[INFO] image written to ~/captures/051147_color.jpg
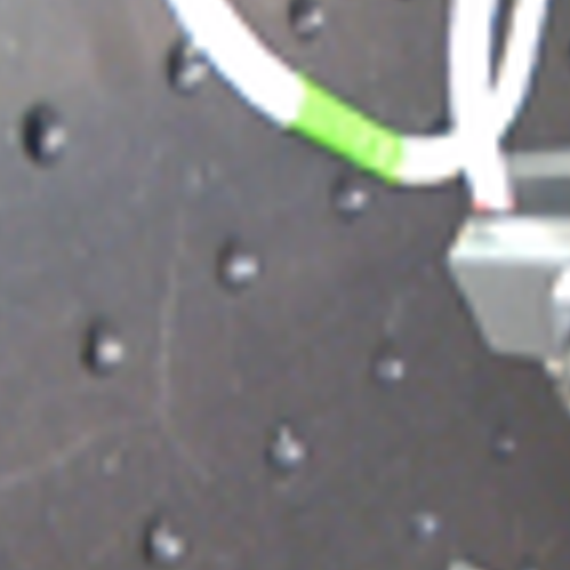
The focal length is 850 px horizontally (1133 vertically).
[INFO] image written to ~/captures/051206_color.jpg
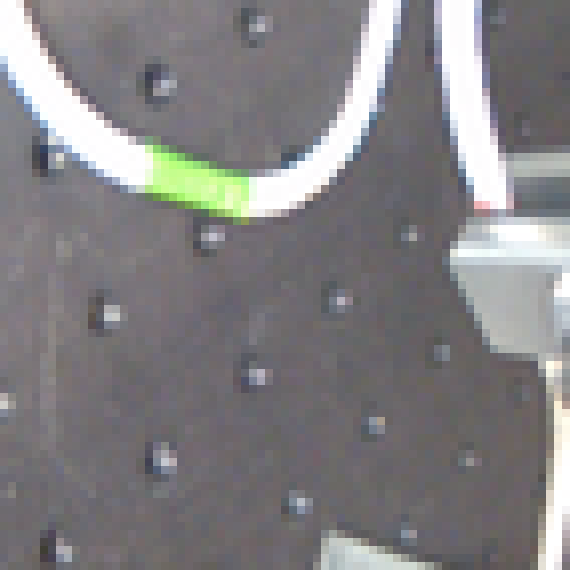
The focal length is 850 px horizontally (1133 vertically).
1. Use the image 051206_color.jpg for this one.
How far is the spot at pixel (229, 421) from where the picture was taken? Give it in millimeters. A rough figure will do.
Roughly 174 mm.
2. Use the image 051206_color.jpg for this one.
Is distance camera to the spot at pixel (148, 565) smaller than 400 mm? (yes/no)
Yes
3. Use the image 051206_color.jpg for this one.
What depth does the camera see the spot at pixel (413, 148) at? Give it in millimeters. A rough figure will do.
That's 201 mm.
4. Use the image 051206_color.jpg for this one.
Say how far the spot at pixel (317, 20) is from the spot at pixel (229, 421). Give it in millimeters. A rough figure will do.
It comes to 68 mm.
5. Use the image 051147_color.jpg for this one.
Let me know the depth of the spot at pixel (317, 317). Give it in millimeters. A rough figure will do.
Its depth is about 144 mm.
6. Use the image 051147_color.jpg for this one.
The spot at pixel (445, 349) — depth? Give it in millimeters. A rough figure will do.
161 mm, roughly.
